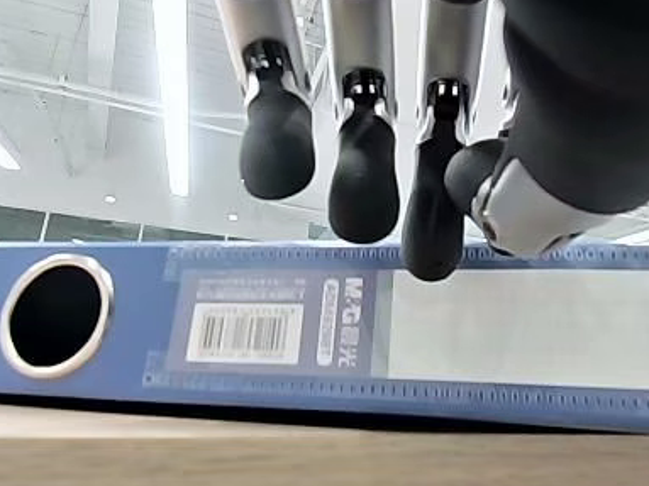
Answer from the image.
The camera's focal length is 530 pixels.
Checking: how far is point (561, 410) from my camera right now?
Somewhere near 112 millimetres.

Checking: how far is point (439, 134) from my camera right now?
Somewhere near 129 millimetres.

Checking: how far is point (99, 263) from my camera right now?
Somewhere near 153 millimetres.

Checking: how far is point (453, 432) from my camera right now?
Somewhere near 115 millimetres.

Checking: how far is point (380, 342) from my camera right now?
Somewhere near 127 millimetres.

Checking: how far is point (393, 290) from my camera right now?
Somewhere near 131 millimetres.

